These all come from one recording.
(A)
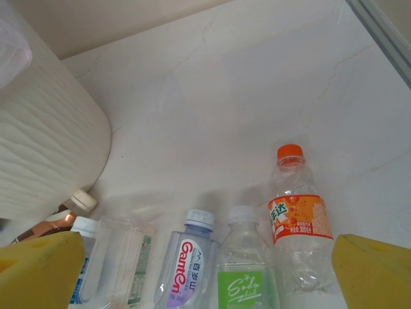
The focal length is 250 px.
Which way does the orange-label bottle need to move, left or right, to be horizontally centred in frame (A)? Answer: left
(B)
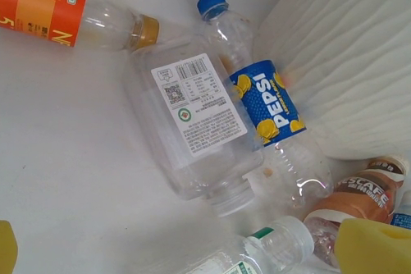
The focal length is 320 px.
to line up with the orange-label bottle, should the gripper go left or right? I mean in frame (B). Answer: left
